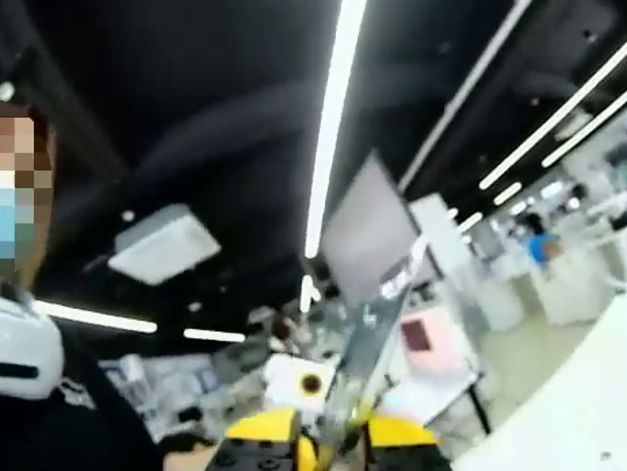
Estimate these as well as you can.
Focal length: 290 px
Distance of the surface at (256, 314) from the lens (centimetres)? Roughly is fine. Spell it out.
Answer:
Five hundred seventy-four centimetres.
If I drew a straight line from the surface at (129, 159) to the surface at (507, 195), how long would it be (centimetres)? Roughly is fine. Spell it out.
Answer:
Five hundred sixty-five centimetres.
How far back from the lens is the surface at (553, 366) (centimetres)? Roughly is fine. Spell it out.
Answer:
One hundred fifty-one centimetres.
